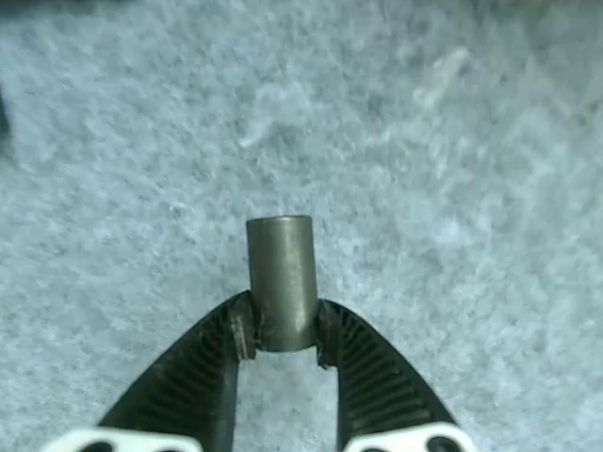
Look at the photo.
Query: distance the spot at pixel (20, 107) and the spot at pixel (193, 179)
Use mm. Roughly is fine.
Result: 56 millimetres
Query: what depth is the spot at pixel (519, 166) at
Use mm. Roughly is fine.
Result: 137 millimetres
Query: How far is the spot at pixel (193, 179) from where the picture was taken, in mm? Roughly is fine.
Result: 137 millimetres
